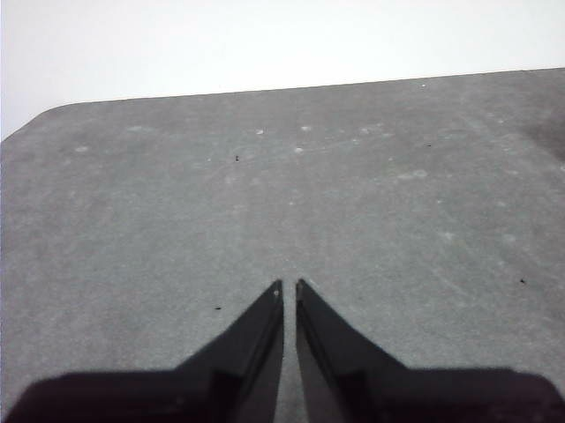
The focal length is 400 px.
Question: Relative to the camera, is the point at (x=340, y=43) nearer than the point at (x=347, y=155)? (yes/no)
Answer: No

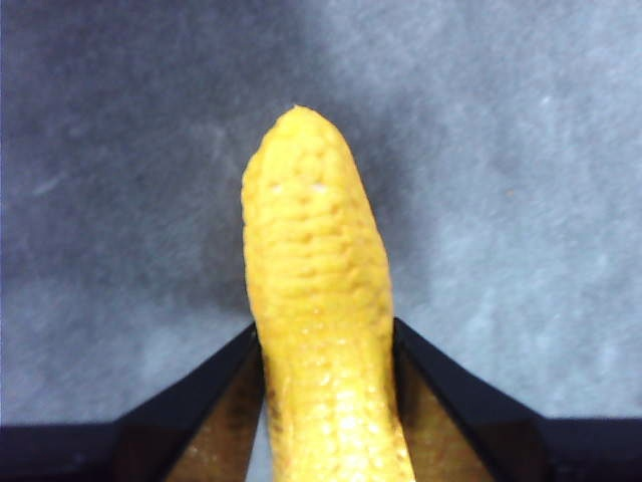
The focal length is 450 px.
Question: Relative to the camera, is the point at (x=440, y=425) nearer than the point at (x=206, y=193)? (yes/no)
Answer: Yes

